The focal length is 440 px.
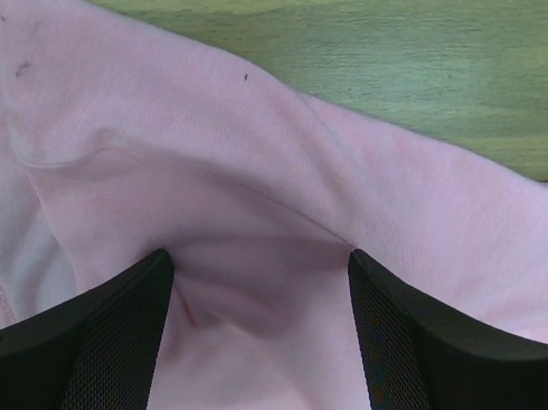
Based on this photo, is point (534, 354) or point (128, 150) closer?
point (534, 354)

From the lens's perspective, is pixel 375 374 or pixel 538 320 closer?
pixel 375 374

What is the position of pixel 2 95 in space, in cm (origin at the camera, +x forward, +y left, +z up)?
(13.0, 8.1, 3.3)

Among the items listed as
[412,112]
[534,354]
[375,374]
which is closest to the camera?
[534,354]

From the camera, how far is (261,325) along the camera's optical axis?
0.517 feet

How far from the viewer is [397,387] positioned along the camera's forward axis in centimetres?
9.0

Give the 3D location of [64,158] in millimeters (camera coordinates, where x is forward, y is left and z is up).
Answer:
(134, 64, 14)

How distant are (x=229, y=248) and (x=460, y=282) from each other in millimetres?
90

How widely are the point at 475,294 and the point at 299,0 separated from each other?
0.127m

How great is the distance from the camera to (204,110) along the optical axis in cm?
13.7

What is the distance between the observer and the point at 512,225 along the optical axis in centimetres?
16.7

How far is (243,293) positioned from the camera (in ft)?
0.504

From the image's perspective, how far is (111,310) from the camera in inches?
3.81

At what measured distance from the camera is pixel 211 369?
0.158 meters

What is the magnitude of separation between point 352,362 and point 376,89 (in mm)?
100

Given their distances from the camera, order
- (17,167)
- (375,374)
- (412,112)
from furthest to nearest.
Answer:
(412,112)
(17,167)
(375,374)

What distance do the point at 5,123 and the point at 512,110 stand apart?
0.176 meters

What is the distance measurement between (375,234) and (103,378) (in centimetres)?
10.0

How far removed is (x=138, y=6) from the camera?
13.5cm

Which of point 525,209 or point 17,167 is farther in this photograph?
point 525,209

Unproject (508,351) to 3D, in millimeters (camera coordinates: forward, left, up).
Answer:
(64, -35, -22)

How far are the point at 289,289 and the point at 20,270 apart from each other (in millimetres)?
89

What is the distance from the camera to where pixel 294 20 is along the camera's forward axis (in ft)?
0.471
